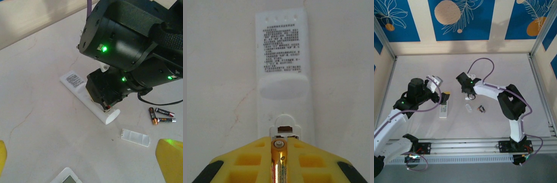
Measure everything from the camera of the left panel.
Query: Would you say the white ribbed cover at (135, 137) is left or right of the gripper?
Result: Right.
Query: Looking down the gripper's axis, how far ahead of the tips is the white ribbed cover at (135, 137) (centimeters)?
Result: 18.2 centimetres.
